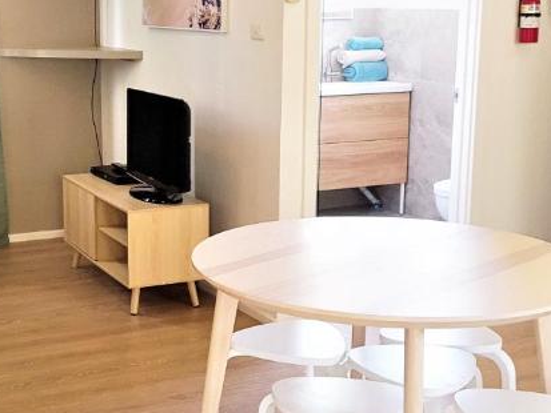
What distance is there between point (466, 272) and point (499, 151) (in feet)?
7.80

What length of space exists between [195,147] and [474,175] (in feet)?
4.37

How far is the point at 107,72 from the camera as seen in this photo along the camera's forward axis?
5947 millimetres

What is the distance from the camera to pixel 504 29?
4769mm

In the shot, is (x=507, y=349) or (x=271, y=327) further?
(x=507, y=349)

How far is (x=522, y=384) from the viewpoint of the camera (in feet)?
12.7

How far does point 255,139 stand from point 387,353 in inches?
69.1

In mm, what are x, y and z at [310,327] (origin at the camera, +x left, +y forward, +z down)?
(-99, 3016, 354)

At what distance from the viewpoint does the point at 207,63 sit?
481 centimetres

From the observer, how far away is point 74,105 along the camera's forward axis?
6.00 meters

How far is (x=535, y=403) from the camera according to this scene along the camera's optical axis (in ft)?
8.32

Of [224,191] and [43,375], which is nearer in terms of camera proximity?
[43,375]

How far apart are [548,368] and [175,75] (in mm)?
2958

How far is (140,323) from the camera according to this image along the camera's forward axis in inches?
177

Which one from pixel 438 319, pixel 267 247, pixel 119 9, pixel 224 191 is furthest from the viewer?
pixel 119 9

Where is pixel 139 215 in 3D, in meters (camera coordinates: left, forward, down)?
(0.61, 4.53, 0.04)

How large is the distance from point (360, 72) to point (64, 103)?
1811 millimetres

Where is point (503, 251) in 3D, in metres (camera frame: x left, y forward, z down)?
(-0.62, 2.84, 0.12)

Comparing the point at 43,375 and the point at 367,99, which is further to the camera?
the point at 367,99

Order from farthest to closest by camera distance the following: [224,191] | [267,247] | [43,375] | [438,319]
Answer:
[224,191], [43,375], [267,247], [438,319]

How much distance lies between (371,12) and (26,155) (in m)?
2.32

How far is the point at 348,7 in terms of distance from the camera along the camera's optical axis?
6.48 metres

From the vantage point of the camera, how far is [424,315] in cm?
225
